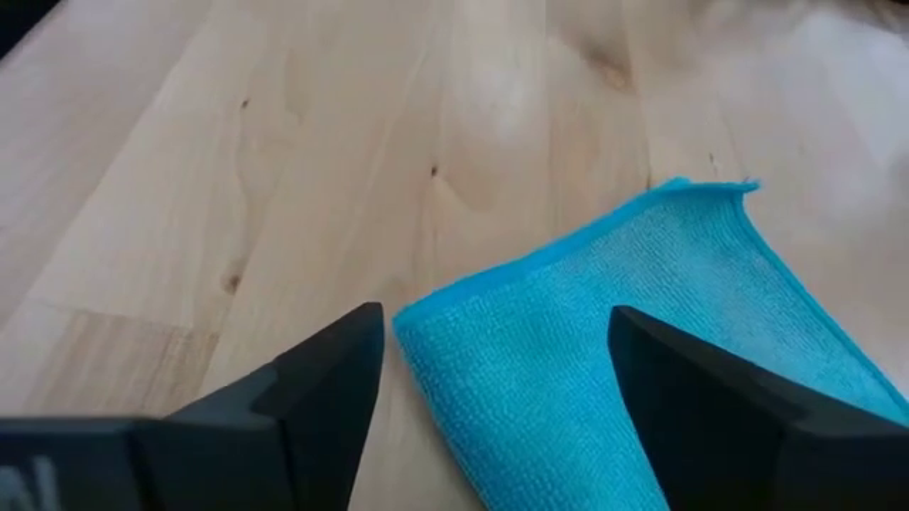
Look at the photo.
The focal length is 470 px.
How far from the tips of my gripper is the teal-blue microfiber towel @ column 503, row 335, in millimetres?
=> Looks like 28 mm.
